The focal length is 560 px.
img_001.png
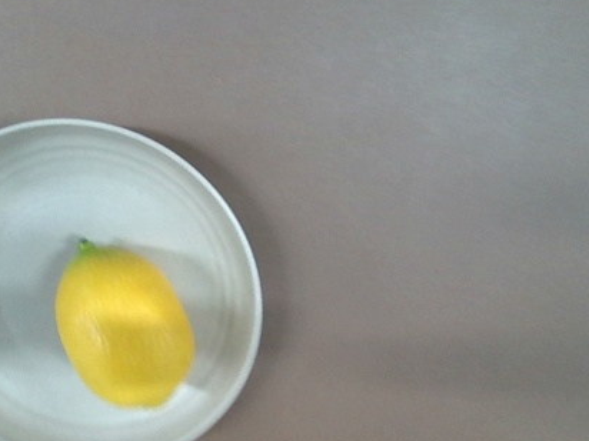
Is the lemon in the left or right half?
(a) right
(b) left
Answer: b
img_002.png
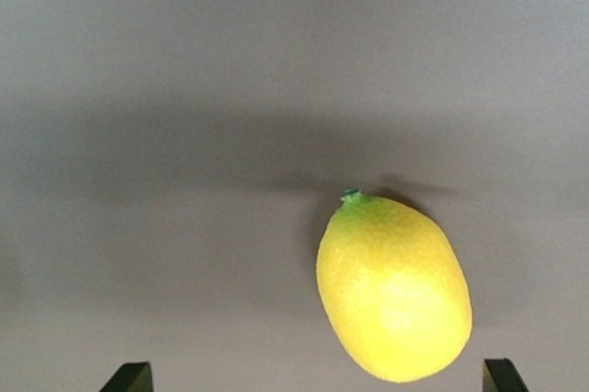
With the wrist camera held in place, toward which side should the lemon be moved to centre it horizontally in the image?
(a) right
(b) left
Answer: b
